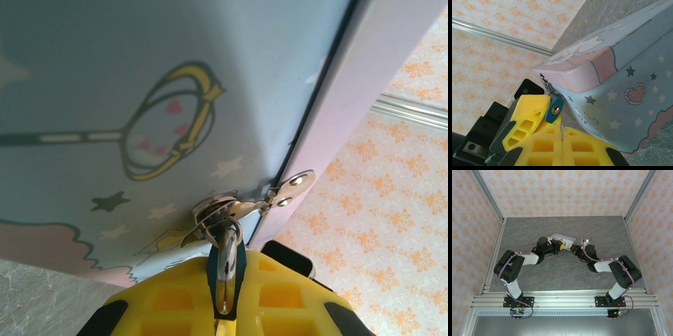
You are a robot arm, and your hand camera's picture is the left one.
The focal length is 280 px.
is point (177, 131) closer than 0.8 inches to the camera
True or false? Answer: false
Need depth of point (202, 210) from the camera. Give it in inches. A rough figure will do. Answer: Depth: 3 inches.
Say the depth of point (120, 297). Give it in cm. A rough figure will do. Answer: It's roughly 7 centimeters from the lens.
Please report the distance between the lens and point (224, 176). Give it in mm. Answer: Looks like 65 millimeters.
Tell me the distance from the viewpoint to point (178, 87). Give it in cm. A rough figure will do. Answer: About 4 centimeters from the camera.
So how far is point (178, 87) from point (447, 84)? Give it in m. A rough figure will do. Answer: My estimate is 0.74 meters.
